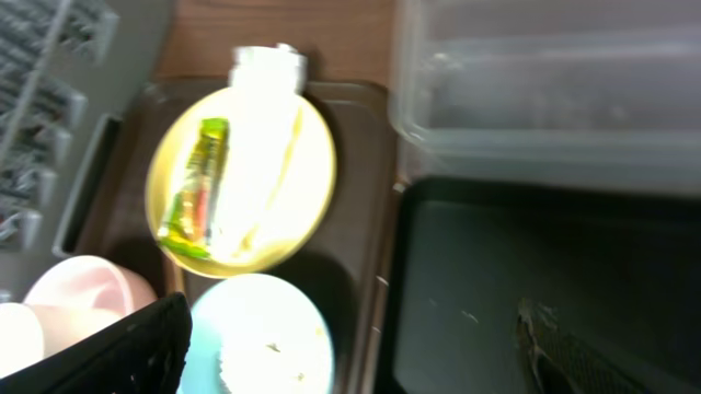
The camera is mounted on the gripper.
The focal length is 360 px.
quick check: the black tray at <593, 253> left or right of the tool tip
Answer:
right
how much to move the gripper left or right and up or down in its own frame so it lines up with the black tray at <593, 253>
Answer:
0.177m right, 0.073m down
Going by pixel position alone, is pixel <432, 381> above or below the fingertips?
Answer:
below
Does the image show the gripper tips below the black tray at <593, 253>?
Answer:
yes
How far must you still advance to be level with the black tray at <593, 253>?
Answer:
about 0.144m
